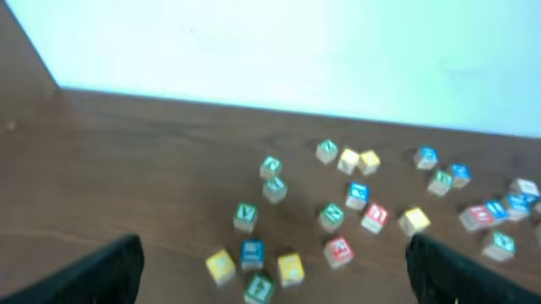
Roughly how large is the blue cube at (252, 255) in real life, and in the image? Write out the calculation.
True size ≈ 3.9 cm
Edges: (252, 240), (252, 268)
Size in pixels = 268 − 240 = 28 px
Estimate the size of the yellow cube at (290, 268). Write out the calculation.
True size ≈ 3.9 cm
Edges: (287, 255), (294, 283)
Size in pixels = √((294 − 287)² + (283 − 255)²) = 29 px
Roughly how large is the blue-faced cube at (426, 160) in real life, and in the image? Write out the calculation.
True size ≈ 4.6 cm
Edges: (426, 146), (426, 169)
Size in pixels = 169 − 146 = 23 px
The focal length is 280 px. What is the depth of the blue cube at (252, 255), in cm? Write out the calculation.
Depth = focal length × true size / size in pixels = 280 × 3.9 / 28 = 39.0 cm
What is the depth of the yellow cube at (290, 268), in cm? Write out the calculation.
Depth = focal length × true size / size in pixels = 280 × 3.9 / 29 = 37.7 cm
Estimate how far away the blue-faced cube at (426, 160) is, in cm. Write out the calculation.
Depth = focal length × true size / size in pixels = 280 × 4.6 / 23 = 56.0 cm
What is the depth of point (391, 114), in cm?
62.8
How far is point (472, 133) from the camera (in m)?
0.64
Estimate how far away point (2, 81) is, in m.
0.52
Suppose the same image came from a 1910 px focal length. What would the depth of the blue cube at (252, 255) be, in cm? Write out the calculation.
Depth = focal length × true size / size in pixels = 1910 × 3.9 / 28 = 266.0 cm
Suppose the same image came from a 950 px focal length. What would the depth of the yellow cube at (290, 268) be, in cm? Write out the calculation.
Depth = focal length × true size / size in pixels = 950 × 3.9 / 29 = 127.8 cm
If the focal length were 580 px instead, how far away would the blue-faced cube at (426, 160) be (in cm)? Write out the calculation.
Depth = focal length × true size / size in pixels = 580 × 4.6 / 23 = 116.0 cm
